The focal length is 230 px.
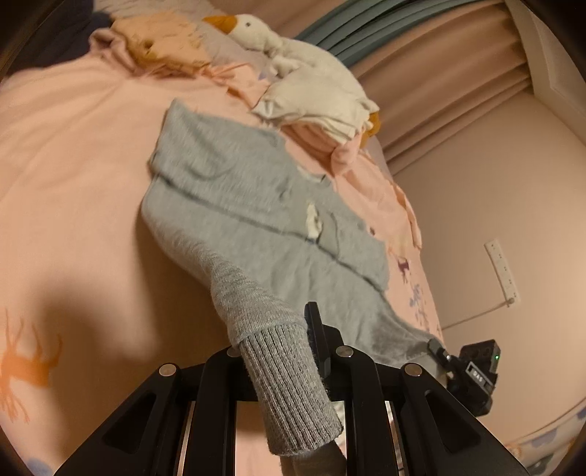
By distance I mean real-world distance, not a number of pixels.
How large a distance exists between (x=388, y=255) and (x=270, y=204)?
449 millimetres

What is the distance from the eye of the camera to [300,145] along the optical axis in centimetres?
51.6

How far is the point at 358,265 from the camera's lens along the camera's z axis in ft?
1.337

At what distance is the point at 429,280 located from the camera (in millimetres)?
1217

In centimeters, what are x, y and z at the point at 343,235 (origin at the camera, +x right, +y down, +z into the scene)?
(9.2, -2.8, 39.8)

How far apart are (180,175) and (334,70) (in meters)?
0.769

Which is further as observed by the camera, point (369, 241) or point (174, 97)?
point (369, 241)

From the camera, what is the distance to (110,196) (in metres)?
0.145

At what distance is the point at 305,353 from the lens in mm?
67

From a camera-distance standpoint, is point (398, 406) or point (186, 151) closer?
point (398, 406)

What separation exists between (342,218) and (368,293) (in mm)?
165

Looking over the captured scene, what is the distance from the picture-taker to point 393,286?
0.517 m

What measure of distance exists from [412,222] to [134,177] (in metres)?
0.978

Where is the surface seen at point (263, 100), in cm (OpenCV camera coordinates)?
(-6.4, -33.7, 42.3)

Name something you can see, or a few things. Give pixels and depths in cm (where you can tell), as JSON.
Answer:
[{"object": "white goose plush toy", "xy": [293, 62], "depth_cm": 55.6}, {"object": "pink bedsheet", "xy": [73, 146]}]

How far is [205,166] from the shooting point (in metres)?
0.241

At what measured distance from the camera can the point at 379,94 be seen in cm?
109.2

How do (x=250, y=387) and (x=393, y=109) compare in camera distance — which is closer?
(x=250, y=387)
